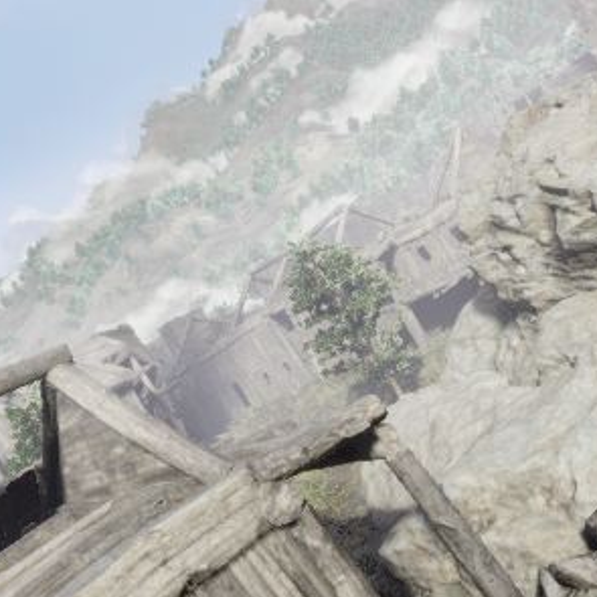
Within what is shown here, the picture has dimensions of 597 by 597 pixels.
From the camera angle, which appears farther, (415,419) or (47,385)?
(415,419)

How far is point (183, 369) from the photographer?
1931 inches

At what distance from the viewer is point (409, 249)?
34.4 m

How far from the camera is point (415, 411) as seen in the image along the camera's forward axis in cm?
1817

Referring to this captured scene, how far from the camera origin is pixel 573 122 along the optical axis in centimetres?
1432

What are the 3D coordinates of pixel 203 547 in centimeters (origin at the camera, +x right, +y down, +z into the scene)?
(-107, 288, 738)

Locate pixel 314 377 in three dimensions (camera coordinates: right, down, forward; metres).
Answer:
(1.19, 5.45, 43.44)

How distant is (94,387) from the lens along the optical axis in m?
10.7

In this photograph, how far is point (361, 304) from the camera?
81.6 ft

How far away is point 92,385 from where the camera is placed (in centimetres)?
1081

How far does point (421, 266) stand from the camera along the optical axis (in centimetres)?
3416

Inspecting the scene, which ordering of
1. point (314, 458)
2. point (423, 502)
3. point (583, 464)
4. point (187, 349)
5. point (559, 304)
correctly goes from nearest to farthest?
1. point (314, 458)
2. point (423, 502)
3. point (583, 464)
4. point (559, 304)
5. point (187, 349)

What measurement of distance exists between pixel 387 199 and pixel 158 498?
5679cm

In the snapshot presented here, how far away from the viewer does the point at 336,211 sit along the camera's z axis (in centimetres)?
4179

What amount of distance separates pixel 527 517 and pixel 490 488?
83cm

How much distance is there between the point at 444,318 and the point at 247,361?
16911 millimetres

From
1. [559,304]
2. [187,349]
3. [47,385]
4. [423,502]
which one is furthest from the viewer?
[187,349]

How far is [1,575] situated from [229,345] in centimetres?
3688

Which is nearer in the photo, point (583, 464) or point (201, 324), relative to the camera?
point (583, 464)

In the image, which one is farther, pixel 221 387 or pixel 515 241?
pixel 221 387

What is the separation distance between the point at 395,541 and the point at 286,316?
3162cm

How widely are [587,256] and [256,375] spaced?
113ft

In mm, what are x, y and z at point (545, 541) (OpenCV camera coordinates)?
(4065, 4008, 10264)
